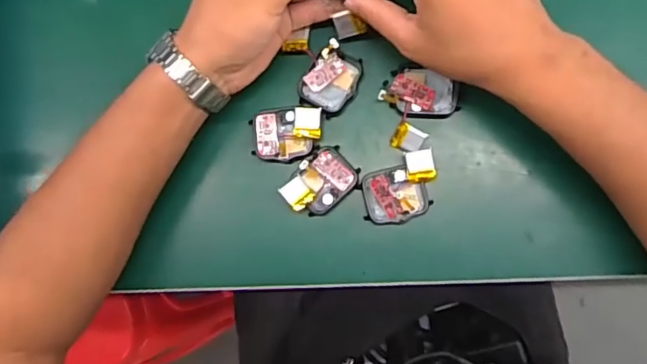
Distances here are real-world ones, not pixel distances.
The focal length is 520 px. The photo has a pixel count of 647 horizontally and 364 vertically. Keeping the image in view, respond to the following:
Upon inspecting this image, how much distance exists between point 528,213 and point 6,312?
1.137 ft

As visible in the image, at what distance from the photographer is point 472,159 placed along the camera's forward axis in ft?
1.212

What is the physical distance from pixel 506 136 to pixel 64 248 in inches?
12.02

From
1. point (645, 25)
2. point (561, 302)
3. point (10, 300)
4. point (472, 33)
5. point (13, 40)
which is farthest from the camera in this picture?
point (561, 302)

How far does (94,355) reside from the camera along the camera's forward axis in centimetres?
67.5

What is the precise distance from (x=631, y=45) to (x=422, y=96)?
0.158 meters

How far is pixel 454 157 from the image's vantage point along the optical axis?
37.1 cm

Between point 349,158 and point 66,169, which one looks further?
point 349,158

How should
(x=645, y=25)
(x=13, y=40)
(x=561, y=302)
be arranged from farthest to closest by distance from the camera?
(x=561, y=302), (x=13, y=40), (x=645, y=25)

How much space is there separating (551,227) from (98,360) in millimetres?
591

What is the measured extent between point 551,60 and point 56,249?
319 millimetres

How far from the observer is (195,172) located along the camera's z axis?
0.380 metres

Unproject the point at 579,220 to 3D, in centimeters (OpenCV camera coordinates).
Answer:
(17.5, 2.6, 35.2)

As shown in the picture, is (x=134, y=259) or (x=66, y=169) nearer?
(x=66, y=169)

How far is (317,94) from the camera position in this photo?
37.7cm

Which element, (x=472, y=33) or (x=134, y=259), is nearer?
(x=472, y=33)

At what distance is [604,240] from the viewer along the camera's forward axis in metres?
0.347

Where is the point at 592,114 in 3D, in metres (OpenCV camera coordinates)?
(0.151, -0.038, 0.290)

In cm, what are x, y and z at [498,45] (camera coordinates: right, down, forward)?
(9.8, -7.6, 28.9)

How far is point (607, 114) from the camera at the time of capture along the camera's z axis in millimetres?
289

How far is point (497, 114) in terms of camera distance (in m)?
0.367

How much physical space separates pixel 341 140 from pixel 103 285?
197 millimetres

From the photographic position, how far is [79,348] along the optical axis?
2.184 feet
